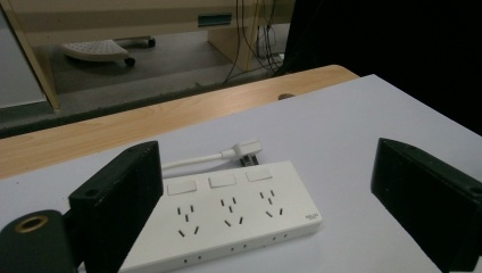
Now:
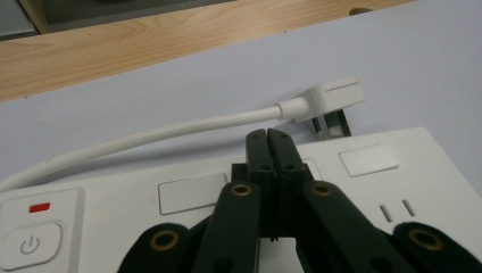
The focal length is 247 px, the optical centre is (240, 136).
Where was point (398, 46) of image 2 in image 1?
[298, 119]
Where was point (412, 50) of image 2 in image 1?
[306, 121]
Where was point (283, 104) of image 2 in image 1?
[223, 152]
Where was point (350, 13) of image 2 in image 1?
[279, 98]
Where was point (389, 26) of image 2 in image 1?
[296, 107]
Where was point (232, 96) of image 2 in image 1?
[201, 149]
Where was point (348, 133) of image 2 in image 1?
[257, 165]
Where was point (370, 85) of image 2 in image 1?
[277, 142]
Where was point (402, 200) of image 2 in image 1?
[270, 190]
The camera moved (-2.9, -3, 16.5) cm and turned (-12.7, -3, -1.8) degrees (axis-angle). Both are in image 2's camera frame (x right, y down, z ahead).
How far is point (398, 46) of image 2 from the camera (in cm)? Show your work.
Match in image 1: (298, 119)
Lens distortion: small
With the camera's turn undone = (298, 119) rotated by (12.7, 3, 1.8) degrees = (316, 64)
Shift in x = 316 - 398 = -82 px
Pixels from centre = 316 - 240 = 76 px
Depth = (focal length * move right - pixels from centre * move ahead) / shift = (247 * (-2.9) - 76 * 16.5) / (-82) = (-716.3 - 1254) / (-82) = -1970.3 / (-82) = 24.0 cm
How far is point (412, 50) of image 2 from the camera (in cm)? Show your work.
Match in image 1: (306, 121)
Lens distortion: small
With the camera's turn undone = (306, 121) rotated by (12.7, 3, 1.8) degrees = (324, 66)
Shift in x = 324 - 412 = -88 px
Pixels from centre = 324 - 240 = 84 px
Depth = (focal length * move right - pixels from centre * move ahead) / shift = (247 * (-2.9) - 84 * 16.5) / (-88) = (-716.3 - 1386) / (-88) = -2102.3 / (-88) = 23.9 cm
